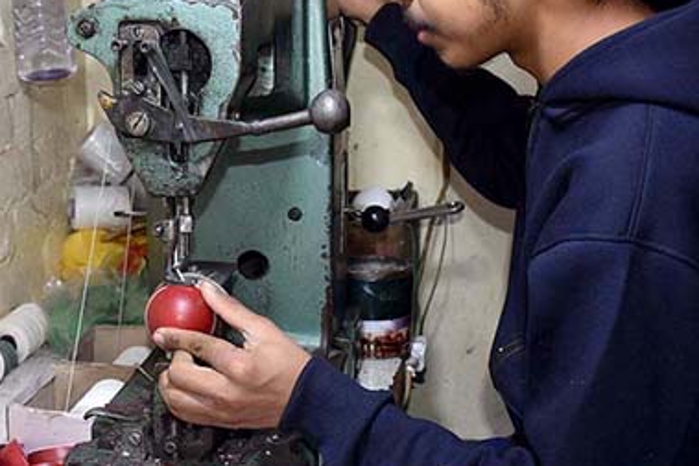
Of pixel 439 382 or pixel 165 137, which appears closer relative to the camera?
pixel 165 137

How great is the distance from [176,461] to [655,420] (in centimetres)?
55

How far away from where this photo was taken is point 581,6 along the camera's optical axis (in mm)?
1304

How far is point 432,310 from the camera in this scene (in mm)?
2487

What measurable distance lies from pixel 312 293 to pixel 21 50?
2.79 ft

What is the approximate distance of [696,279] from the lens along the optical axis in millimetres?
1091

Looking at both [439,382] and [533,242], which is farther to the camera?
[439,382]

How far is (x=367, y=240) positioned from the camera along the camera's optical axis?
211 cm

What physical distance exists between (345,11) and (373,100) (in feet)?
1.23

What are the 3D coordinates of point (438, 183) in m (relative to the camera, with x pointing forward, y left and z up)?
(2.40, -0.18, 0.10)

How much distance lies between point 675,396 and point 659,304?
92 millimetres

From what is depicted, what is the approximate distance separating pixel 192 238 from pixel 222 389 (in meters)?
0.36

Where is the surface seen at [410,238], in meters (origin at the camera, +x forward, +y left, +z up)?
(2.20, -0.12, -0.01)

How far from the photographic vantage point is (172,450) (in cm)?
133

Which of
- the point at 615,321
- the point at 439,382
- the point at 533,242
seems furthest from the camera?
the point at 439,382

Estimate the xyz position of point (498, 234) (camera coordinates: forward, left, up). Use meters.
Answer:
(2.44, -0.31, 0.00)

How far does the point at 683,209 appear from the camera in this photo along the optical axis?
3.64 feet

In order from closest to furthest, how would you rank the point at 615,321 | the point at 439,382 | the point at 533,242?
the point at 615,321 → the point at 533,242 → the point at 439,382

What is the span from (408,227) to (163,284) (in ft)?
2.99

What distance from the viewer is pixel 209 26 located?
1.31 m

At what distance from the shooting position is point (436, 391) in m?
2.53

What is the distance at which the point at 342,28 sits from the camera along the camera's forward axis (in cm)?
195

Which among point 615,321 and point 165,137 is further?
point 165,137
